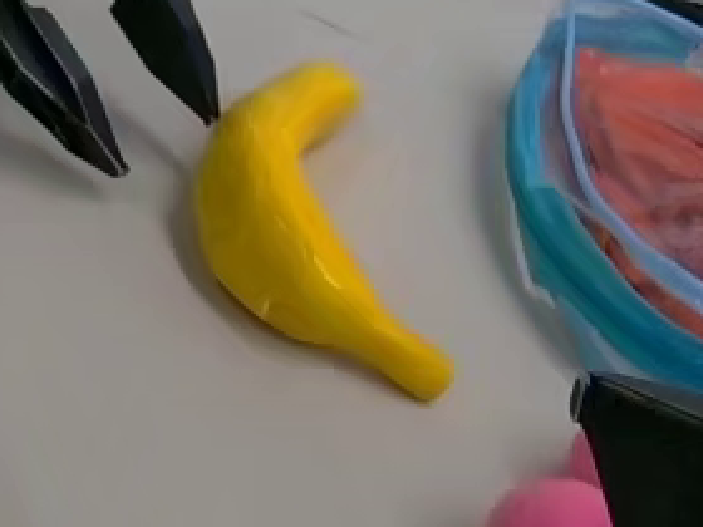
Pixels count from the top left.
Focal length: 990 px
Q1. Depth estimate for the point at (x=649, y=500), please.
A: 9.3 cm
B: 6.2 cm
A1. A

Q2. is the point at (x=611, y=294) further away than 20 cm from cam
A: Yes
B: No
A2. A

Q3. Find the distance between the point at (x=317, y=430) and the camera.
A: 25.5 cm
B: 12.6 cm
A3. A

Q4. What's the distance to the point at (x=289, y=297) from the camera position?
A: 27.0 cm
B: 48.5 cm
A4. A

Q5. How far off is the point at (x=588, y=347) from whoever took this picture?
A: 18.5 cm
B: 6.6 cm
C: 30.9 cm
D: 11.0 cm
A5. C

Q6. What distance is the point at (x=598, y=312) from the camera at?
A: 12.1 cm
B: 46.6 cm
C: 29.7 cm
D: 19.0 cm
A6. C

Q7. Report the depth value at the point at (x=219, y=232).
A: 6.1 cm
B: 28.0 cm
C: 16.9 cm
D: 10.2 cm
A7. B

